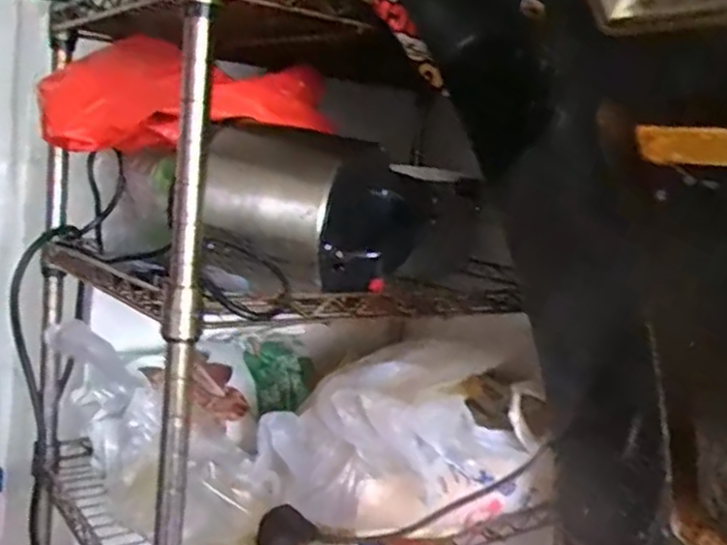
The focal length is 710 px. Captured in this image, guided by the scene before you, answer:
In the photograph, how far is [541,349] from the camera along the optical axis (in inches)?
26.62

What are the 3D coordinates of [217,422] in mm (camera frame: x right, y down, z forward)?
(-153, 157, 745)

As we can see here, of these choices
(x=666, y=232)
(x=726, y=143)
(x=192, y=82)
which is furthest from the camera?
(x=666, y=232)

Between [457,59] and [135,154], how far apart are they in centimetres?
27.7

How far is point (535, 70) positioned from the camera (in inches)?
23.40

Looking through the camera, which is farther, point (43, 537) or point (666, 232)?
point (43, 537)

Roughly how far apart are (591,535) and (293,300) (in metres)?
0.355

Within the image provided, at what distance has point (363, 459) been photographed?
59.9 centimetres

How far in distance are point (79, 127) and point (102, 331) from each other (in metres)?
0.225

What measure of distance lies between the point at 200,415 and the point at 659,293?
1.505ft

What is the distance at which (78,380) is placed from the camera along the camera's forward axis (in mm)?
722

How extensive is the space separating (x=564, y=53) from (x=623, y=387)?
0.296 meters

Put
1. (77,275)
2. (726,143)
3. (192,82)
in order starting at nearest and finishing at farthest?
(726,143) → (192,82) → (77,275)

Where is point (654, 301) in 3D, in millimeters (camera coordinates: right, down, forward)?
(254, 25, 621)

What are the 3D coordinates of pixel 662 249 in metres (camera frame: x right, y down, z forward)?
(0.257, -0.020, 0.612)

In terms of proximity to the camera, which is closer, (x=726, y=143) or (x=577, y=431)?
(x=726, y=143)

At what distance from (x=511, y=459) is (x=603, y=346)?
0.445ft

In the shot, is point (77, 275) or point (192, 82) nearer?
point (192, 82)

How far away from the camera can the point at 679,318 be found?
61.7cm

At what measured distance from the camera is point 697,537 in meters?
0.565

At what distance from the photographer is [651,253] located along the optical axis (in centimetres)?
61.8

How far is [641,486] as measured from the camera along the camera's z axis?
60.0 cm

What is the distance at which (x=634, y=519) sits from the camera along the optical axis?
596mm
